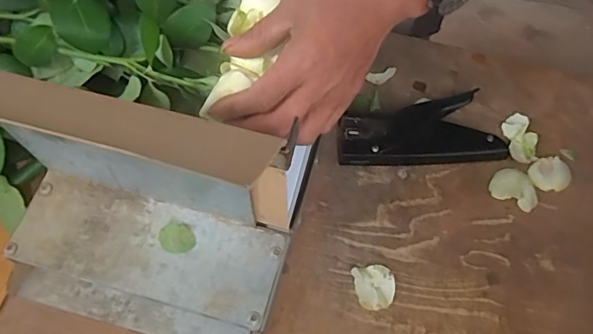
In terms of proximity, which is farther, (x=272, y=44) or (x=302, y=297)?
(x=302, y=297)

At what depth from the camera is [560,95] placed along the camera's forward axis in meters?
0.49

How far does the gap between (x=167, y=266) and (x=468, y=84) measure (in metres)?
0.35

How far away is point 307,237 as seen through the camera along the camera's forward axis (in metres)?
0.43

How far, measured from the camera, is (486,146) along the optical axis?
1.500ft

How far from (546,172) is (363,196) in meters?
0.17

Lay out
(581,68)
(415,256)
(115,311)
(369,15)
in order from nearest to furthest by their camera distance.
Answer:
(369,15), (115,311), (415,256), (581,68)

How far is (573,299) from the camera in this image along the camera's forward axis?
419 mm

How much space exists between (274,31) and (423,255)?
228 millimetres

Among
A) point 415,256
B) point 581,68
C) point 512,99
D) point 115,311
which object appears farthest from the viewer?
point 581,68

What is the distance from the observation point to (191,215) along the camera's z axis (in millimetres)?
414

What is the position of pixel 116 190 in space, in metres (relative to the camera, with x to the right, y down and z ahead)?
(-0.155, 0.020, 0.421)

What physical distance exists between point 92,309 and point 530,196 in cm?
38.4

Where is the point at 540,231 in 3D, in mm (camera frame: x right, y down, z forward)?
(217, 57, 442)

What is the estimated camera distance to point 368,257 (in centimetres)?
43.0

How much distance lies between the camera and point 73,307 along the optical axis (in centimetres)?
38.7

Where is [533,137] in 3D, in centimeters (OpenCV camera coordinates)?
(22.6, -2.8, 47.3)

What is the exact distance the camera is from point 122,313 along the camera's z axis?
38.5 centimetres

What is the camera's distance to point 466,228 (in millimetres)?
442

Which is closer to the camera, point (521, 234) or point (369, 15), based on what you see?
point (369, 15)

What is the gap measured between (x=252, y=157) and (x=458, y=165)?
280mm

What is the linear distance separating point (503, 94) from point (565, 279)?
0.19 m

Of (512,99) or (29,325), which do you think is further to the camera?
(512,99)
